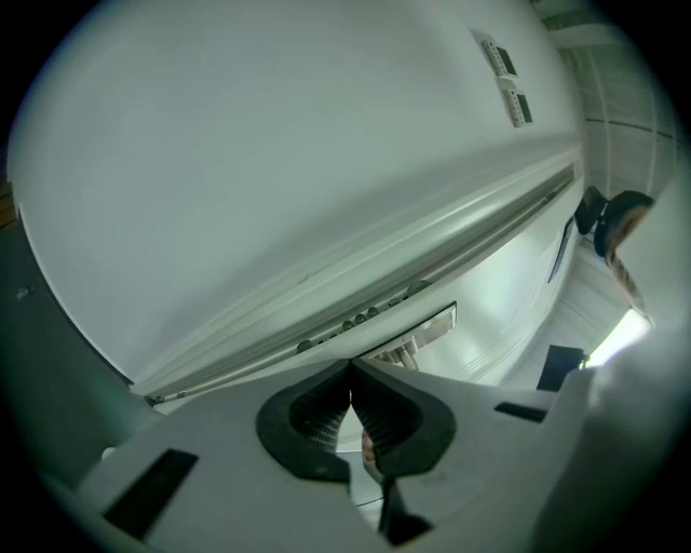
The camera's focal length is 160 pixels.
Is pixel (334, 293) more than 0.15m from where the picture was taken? Yep
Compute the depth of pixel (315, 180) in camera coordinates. It's roughly 17.6cm from the lens.
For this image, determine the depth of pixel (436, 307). Around 27.3cm.
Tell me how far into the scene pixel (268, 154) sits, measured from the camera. Roughly 15.0cm from the viewpoint.
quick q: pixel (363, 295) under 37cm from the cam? Yep
